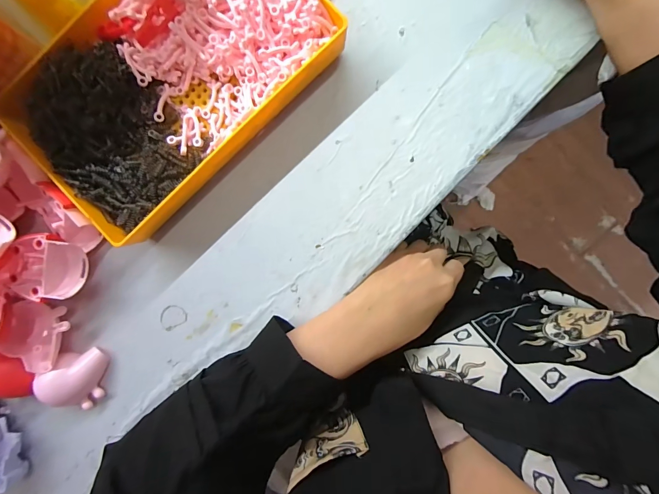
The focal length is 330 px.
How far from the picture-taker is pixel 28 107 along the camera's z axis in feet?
0.841

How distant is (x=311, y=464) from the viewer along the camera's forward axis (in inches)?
10.48

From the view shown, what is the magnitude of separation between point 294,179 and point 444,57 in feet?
0.530

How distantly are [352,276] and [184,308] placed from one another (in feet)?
0.507

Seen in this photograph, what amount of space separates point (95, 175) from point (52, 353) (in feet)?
0.518

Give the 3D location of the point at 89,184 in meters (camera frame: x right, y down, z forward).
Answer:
(-0.192, -0.051, 0.267)

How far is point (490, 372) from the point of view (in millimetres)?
248

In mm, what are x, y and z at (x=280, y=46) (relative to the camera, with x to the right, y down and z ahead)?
(-37, -152, 252)

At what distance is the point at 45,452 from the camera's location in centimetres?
31.7

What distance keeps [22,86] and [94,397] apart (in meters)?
0.263

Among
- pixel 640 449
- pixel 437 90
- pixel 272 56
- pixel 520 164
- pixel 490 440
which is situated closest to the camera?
pixel 640 449

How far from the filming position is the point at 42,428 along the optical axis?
1.025 ft

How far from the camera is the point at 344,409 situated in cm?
30.4

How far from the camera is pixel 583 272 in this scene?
1015mm

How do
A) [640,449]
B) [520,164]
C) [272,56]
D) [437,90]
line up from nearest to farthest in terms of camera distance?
1. [640,449]
2. [272,56]
3. [437,90]
4. [520,164]

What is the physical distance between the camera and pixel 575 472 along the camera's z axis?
163mm

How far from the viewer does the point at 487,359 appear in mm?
259

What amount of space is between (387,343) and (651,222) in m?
0.266

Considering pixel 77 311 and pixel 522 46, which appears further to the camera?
pixel 77 311

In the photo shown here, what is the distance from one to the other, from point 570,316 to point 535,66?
205 millimetres

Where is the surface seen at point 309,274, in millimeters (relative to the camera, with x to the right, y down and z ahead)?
(-18, 24, 294)

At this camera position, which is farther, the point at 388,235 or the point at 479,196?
the point at 479,196

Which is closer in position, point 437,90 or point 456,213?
point 437,90
